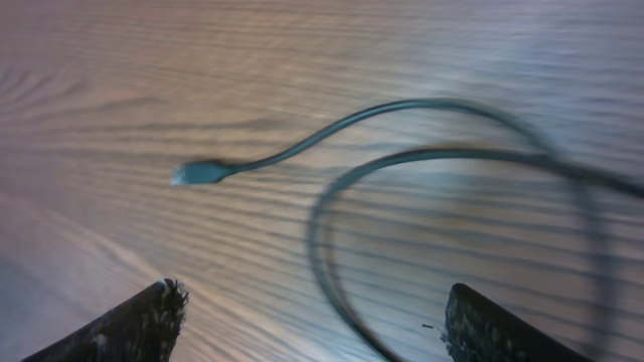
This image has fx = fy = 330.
As seen in the photo, which lies farther from the camera: pixel (112, 131) or pixel (19, 152)?
pixel (19, 152)

Identify the one closer to the camera: pixel (514, 120) or pixel (167, 220).
pixel (514, 120)

Let me check the distance from pixel (19, 152) to pixel (239, 26). Give it in inches. Leave out the unit.
10.7

Could you tell me how far apart pixel (29, 206) and pixel (112, 131) really are? Give it in inches. Leave out the unit.
5.8

Relative to the camera, is pixel (239, 26) nearer than pixel (29, 206)? Reply YES or NO.
YES

Find the depth of pixel (593, 267). Give it in inches. Leave out the unit.
5.1

